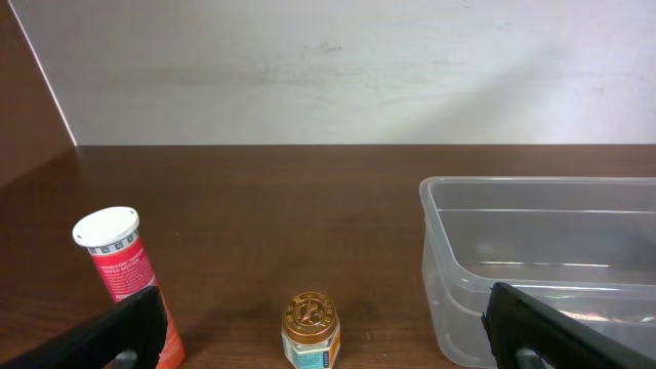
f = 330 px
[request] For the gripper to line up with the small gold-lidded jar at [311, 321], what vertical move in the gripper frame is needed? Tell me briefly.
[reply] Approximately 12.0 centimetres down.
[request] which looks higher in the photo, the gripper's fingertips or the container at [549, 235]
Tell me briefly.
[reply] The container at [549, 235] is higher in the photo.
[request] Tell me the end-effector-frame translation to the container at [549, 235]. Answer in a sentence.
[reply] Move 21.1 centimetres right, 10.9 centimetres down and 19.2 centimetres forward.
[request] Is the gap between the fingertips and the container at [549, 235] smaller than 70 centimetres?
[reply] Yes
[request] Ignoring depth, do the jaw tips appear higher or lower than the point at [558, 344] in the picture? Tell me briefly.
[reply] The jaw tips are higher in the picture.
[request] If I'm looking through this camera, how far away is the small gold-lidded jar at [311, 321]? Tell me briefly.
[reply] Close to 23.8 centimetres.
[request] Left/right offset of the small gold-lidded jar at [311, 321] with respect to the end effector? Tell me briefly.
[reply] Around 1.3 centimetres left.
